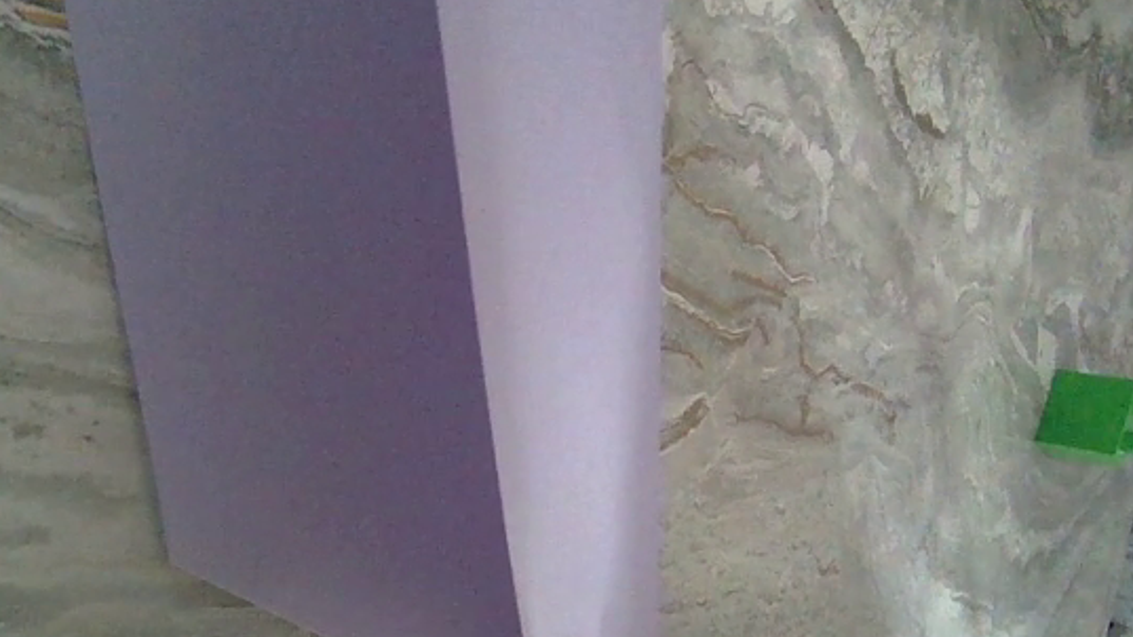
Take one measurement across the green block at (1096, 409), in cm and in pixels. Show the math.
True size ≈ 3.2 cm
Opposite edges: (1086, 453), (1105, 375)
Size in the image = sqrt((1105 - 1086)^2 + (453 - 375)^2) = 80 px
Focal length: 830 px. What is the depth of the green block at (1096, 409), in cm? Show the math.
Distance = focal length * true size / size in the image = 830 * 3.2 / 80 = 33.2 cm
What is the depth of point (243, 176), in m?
0.08
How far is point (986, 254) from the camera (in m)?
0.27
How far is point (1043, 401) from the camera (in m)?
0.34
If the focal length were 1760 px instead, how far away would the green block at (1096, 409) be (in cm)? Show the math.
Distance = focal length * true size / size in the image = 1760 * 3.2 / 80 = 70.4 cm
